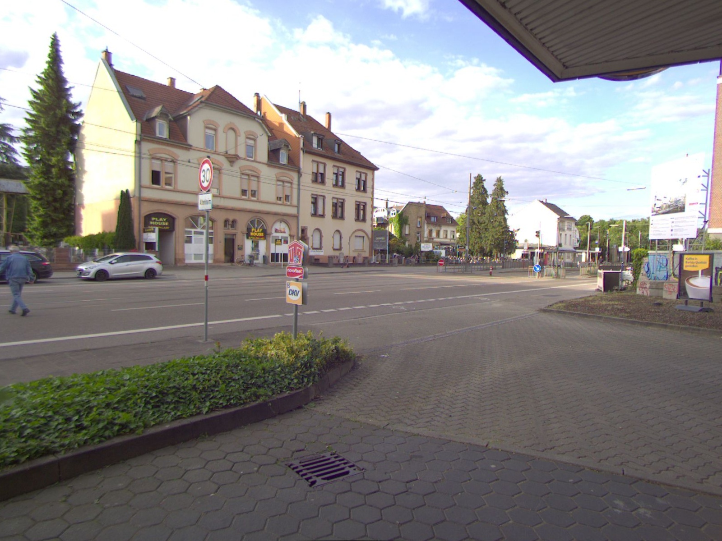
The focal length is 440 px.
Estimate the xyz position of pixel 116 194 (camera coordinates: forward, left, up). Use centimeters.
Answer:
(3372, 1874, 556)

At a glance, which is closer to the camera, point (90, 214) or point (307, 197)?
point (90, 214)

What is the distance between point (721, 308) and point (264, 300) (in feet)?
43.5

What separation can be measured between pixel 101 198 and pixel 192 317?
30.5 metres

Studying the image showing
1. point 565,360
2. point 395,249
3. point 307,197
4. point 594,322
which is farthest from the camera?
point 395,249

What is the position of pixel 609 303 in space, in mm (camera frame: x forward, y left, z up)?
(13337, -7400, -942)

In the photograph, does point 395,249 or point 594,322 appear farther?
point 395,249

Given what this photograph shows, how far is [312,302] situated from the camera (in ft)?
48.0

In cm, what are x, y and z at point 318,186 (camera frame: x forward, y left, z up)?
(4680, 446, 847)

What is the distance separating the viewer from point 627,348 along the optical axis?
307 inches

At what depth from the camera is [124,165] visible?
32789 mm

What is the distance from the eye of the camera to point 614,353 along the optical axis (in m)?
7.36

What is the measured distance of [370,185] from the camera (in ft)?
176

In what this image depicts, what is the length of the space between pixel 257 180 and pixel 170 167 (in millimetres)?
8236

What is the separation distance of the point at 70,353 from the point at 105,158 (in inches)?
1326

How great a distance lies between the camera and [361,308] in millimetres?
14050

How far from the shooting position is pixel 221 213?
37.9m

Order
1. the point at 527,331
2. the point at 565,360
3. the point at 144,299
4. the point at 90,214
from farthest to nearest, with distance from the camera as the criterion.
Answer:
the point at 90,214
the point at 144,299
the point at 527,331
the point at 565,360

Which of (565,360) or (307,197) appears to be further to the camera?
(307,197)

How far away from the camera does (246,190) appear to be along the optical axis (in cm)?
3997

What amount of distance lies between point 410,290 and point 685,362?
44.9 ft

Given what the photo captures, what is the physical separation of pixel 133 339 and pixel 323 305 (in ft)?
20.9

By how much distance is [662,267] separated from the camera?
20317 mm
